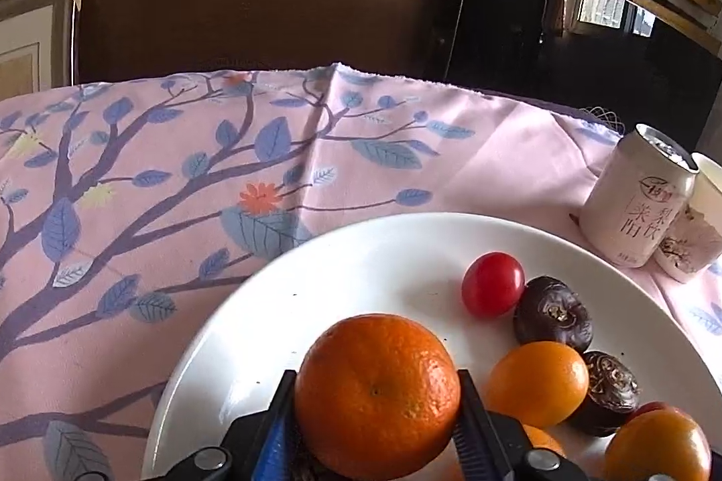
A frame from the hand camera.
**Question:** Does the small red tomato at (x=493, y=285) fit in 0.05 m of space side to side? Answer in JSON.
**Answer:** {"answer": true}

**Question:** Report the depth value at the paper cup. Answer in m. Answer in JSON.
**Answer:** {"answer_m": 0.206}

